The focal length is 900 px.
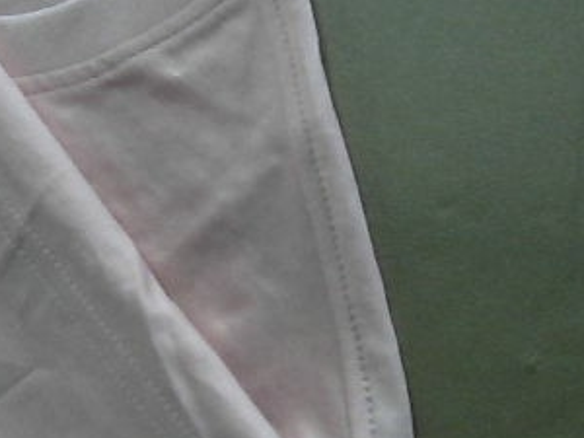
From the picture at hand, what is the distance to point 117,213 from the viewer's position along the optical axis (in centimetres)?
20.9

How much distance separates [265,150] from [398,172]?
0.098 feet

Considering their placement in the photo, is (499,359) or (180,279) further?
(180,279)

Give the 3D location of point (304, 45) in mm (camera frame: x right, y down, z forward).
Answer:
(3, -38, 199)

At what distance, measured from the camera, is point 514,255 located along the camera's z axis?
0.598 ft

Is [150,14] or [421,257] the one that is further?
[150,14]

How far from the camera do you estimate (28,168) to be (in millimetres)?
212

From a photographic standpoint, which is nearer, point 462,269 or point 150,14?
point 462,269

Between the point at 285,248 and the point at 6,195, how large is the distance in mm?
70

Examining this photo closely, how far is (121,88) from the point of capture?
0.211 metres

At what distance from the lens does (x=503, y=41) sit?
0.187 m

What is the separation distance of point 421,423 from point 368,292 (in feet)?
0.094

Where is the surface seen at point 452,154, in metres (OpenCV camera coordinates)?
(0.033, -0.013, 0.188)

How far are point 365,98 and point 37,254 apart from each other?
84 millimetres

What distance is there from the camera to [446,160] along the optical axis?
0.188 metres

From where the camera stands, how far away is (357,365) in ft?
0.620

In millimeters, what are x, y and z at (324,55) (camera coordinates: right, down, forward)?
(7, -36, 198)

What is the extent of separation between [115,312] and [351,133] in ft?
0.220

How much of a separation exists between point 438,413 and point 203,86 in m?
0.088

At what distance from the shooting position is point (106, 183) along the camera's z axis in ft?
0.692

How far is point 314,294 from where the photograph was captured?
194mm
